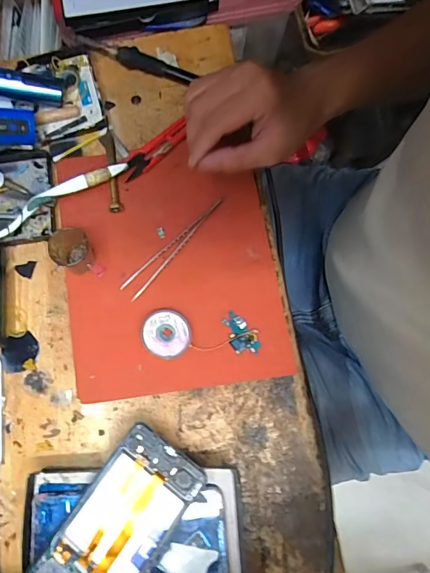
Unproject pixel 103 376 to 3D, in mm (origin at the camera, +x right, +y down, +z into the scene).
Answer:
(-108, 85, 380)

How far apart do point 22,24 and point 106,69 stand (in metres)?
0.207

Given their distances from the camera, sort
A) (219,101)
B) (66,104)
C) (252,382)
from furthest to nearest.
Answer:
1. (66,104)
2. (252,382)
3. (219,101)

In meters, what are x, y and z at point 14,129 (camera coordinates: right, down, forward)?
(-0.203, -0.157, 0.391)

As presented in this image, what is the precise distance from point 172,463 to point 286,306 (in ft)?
0.580

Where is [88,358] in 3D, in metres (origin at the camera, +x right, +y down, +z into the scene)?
(-0.123, 0.069, 0.382)

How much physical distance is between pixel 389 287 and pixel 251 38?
1.298 feet

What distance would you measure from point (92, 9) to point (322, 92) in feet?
0.939

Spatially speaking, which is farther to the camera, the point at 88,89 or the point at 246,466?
the point at 88,89

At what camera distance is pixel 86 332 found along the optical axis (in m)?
0.388

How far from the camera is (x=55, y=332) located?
0.391 meters

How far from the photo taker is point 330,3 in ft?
2.094

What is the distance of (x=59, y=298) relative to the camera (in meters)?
0.397

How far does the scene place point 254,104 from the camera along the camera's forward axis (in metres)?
0.341

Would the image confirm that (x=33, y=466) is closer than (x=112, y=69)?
Yes

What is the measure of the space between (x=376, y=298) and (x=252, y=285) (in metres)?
0.109

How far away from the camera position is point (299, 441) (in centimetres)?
38.4

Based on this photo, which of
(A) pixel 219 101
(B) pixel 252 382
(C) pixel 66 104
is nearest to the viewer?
(A) pixel 219 101

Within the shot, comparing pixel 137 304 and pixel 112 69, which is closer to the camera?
pixel 137 304

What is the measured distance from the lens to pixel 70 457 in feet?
1.199

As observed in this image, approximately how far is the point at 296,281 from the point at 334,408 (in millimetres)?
180

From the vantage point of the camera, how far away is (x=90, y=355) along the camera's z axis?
15.04 inches

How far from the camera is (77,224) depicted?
41.2 cm
